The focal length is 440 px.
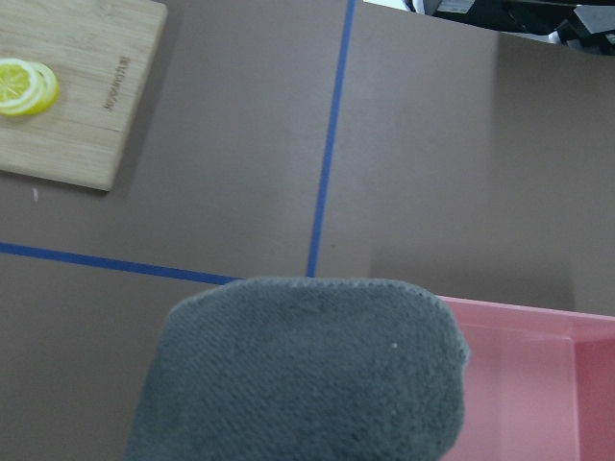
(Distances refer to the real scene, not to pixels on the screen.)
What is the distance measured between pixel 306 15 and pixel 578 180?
1.354 ft

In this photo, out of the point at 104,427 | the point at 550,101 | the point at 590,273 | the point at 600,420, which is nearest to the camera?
the point at 104,427

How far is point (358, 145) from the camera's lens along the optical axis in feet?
1.764

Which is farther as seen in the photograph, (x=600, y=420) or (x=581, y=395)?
(x=581, y=395)

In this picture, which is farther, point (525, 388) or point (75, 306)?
point (525, 388)

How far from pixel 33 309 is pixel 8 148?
0.552 ft

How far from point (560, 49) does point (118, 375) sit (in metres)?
0.698

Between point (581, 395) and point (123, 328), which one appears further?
point (581, 395)

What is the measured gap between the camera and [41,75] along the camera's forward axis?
472 mm

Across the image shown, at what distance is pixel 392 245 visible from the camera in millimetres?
513

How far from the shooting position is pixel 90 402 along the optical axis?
42.6 centimetres

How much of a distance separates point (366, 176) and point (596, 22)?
499mm

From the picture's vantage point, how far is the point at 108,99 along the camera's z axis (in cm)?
48.7

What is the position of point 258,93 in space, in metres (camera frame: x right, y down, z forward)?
(-0.061, -0.163, 0.533)

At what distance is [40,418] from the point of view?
416 mm

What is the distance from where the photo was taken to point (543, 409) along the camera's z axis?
490mm

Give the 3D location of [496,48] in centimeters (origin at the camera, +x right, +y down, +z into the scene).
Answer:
(25.7, -24.7, 60.7)

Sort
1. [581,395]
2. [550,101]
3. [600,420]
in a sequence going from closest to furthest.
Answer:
1. [600,420]
2. [581,395]
3. [550,101]

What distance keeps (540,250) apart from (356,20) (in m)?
0.373

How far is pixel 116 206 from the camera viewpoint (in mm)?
474

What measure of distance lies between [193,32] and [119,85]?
0.117 meters

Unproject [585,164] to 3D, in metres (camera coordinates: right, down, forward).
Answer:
(0.365, -0.085, 0.584)

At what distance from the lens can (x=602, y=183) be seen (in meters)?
0.581
